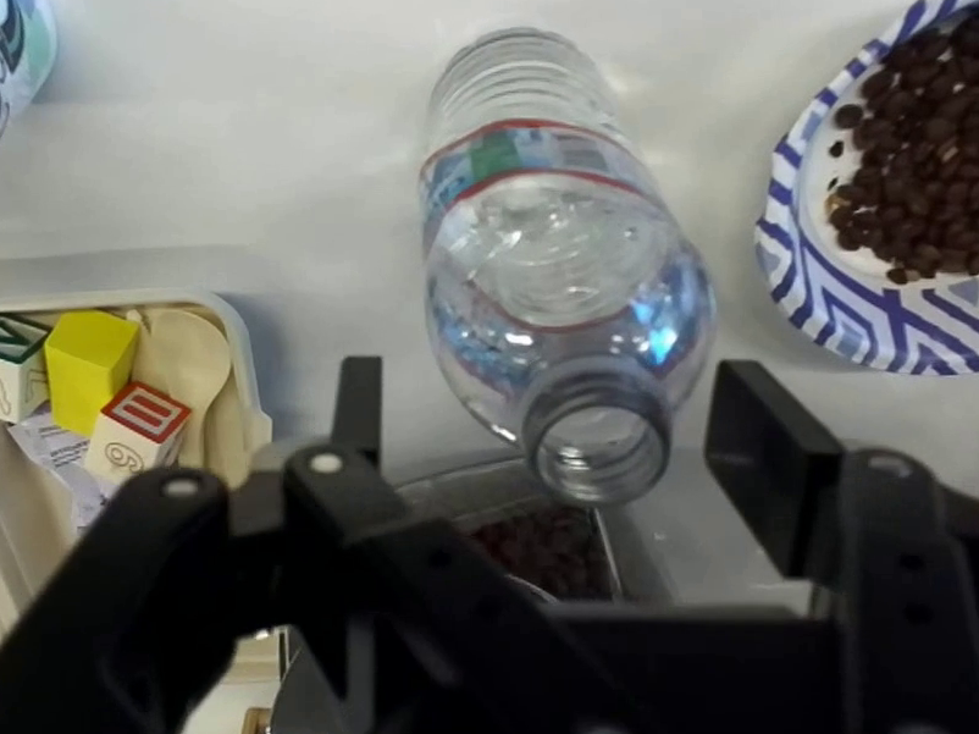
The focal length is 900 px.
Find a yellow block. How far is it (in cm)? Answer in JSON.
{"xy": [89, 353], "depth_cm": 34.7}
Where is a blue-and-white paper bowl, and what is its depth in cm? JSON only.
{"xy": [972, 329], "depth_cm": 32.9}
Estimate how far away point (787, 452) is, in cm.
13.2
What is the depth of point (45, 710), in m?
0.081
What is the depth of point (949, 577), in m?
0.093
